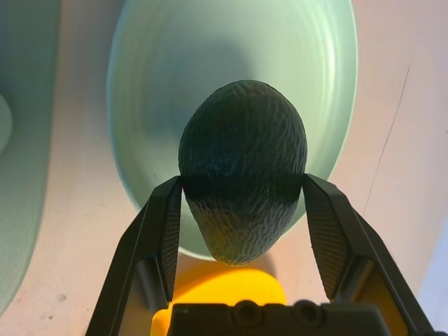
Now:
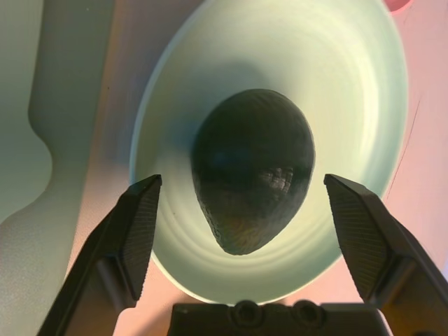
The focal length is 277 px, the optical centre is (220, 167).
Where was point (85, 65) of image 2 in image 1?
[39, 11]
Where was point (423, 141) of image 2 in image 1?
[412, 105]
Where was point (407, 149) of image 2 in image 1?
[395, 113]
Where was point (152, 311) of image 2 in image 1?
hidden
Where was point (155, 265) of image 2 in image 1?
hidden
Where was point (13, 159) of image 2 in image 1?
out of view
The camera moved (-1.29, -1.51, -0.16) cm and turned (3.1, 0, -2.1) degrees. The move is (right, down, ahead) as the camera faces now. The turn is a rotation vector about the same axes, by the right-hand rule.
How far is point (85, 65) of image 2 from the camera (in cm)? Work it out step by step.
Same point in image 1: (39, 11)
Lens distortion: small
With the camera's turn undone = (39, 11) rotated by (-3.1, 0, 2.1) degrees = (50, 24)
Shift in y = 24 - 65 = -41 px
Pixels from centre = 24 - 167 = -143 px
Depth = (focal length · move down - pixels from centre · move ahead) / shift = (277 · (-1.51) - (-143) · (-0.16)) / (-41) = (-418.27 - 22.88) / (-41) = -441.15 / (-41) = 10.8 cm
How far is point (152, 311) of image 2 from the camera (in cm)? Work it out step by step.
Same point in image 1: hidden, so can't triangulate
Depth by eye ≈ 15.3 cm
